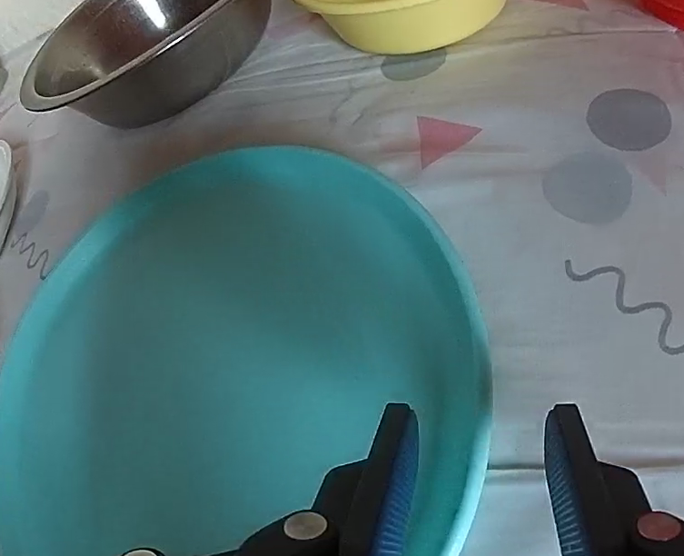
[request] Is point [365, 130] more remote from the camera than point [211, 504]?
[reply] yes
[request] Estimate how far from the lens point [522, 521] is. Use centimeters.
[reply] 12.6
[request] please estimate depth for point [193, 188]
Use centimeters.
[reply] 23.2
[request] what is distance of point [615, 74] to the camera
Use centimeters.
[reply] 19.0
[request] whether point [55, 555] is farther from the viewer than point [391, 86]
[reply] no
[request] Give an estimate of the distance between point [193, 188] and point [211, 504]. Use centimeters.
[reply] 13.0
